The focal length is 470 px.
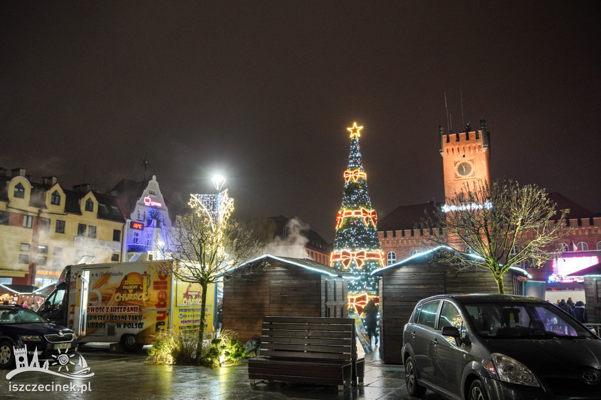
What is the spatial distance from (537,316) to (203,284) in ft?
31.4

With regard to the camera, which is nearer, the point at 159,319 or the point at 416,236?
the point at 159,319

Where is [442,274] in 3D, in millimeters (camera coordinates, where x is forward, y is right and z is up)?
(13336, 3996, -2093)

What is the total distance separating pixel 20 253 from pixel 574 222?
52472 mm

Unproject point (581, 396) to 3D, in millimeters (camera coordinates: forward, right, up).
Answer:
(5148, 3063, -2136)

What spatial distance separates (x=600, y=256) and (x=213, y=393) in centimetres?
4852

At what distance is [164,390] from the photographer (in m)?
8.88

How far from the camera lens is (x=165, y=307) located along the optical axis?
16.1 meters

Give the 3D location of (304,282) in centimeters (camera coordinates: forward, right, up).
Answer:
(1560, 13, -274)

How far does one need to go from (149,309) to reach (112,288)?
75.0 inches

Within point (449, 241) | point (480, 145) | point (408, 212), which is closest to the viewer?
point (449, 241)

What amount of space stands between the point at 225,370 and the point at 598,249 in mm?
47625

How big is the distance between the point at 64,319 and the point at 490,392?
17269 millimetres

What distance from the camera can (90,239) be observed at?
150 ft

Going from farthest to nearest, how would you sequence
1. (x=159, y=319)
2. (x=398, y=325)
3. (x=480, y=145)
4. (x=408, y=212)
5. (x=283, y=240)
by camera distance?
1. (x=283, y=240)
2. (x=408, y=212)
3. (x=480, y=145)
4. (x=159, y=319)
5. (x=398, y=325)

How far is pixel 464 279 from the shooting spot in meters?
13.2

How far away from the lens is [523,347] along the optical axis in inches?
225

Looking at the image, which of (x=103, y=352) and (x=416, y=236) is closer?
(x=103, y=352)

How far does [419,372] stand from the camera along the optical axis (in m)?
7.84

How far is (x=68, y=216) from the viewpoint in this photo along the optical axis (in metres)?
44.3

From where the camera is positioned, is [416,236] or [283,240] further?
[283,240]

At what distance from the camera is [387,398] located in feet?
26.4

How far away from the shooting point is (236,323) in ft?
52.9
